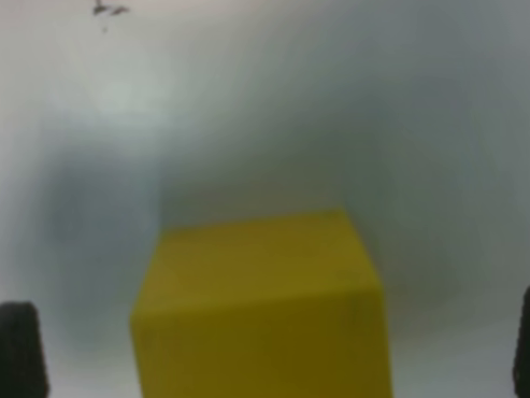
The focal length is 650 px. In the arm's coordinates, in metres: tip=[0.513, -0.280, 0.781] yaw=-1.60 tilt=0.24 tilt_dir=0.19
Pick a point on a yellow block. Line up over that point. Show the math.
Yellow block: at (256, 315)
Where the gripper would land: (266, 324)
Offset right in the image ≈ -0.002 m
Offset up in the image ≈ 0.009 m
Image right, in the arm's axes = (cos(yaw), sin(yaw)) = (cos(-1.60), sin(-1.60)) = (-0.029, -1.000)
Image up, in the arm's axes = (-sin(yaw), cos(yaw)) = (1.000, -0.029)
Move = offset right × image right + offset up × image up = -0.002 × (-0.029, -1.000) + 0.009 × (1.000, -0.029) = (0.009, 0.002) m
Target = tip + move = (0.513, -0.280) + (0.009, 0.002) = (0.522, -0.278) m
Length of the move = √(0.009² + 0.002²) = 0.009 m
Lined up before the move (within 0.02 m)? 0.009 < 0.02, so yes
